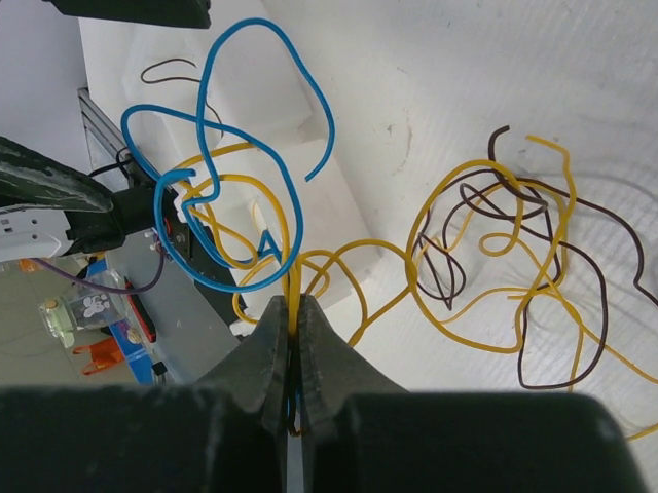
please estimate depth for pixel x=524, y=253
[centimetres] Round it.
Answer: approx. 25 cm
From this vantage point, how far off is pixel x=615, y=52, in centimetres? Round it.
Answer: approx. 19 cm
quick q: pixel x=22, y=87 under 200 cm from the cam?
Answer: yes
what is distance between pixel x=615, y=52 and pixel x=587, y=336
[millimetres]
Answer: approx. 138 mm
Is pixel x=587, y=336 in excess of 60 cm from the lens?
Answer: no
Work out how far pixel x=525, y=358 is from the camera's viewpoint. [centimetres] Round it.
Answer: approx. 27 cm
